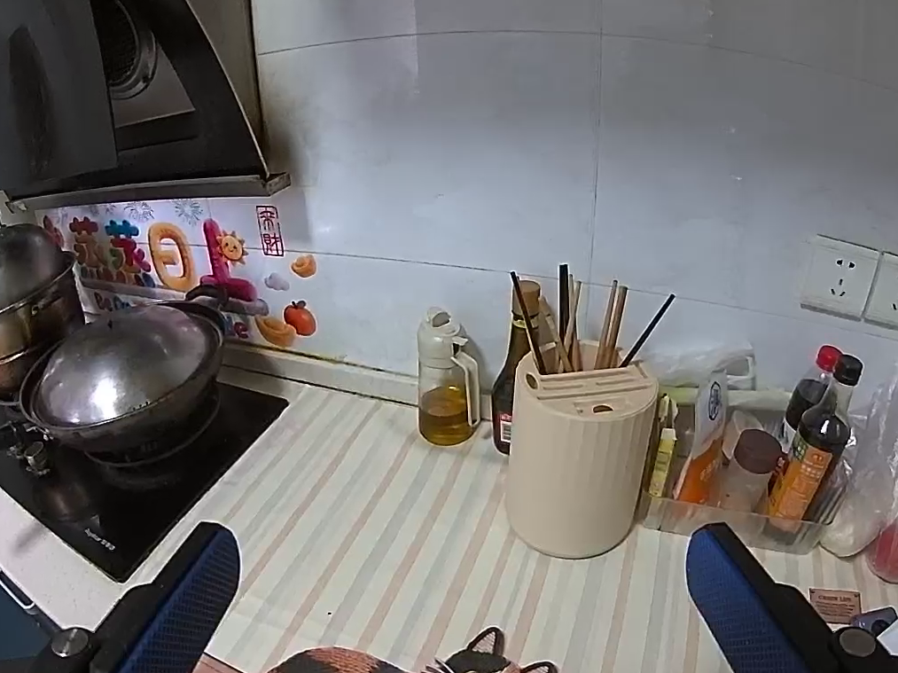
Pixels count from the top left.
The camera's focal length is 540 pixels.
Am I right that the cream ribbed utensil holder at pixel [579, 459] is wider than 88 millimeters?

yes

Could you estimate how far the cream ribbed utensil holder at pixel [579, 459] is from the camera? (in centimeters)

48.8 centimeters

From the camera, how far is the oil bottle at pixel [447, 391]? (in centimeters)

68.8 centimeters

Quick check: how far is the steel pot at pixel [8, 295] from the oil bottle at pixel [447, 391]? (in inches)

29.8 inches

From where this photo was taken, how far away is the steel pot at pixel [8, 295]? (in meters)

0.670 meters

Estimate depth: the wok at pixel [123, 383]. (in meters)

0.614 meters

